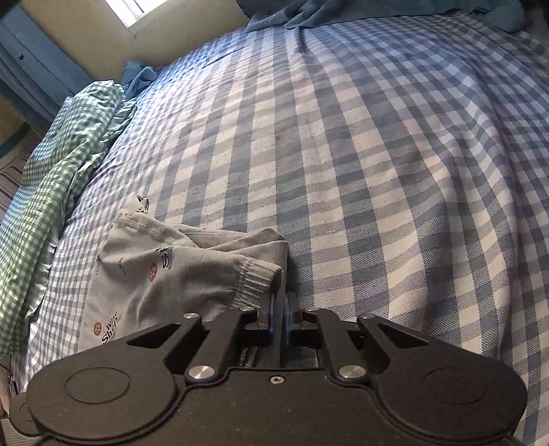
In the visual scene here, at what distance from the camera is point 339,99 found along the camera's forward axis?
306mm

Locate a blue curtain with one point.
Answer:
(27, 75)

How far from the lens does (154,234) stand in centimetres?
24.9

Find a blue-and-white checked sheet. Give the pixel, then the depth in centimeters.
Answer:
(343, 137), 27.0 centimeters

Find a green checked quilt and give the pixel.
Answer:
[51, 171]

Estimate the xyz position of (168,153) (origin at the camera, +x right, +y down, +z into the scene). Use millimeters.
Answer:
(-196, -150, 414)

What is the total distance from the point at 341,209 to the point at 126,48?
1.242 metres

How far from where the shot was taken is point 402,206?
0.672ft

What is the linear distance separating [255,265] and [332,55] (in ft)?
1.405

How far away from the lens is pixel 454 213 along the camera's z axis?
6.82 inches

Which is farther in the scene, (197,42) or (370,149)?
(197,42)

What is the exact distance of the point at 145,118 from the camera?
0.582 m

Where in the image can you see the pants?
[154, 274]

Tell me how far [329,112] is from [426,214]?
0.630 feet

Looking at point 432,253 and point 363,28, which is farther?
point 363,28

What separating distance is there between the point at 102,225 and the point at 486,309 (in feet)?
1.832

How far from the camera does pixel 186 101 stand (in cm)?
51.5

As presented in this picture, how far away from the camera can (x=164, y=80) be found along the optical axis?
29.45 inches

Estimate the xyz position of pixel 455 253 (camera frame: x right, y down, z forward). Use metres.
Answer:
(0.137, 0.013, 0.164)

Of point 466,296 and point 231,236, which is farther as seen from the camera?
point 231,236

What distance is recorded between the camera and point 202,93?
0.502m
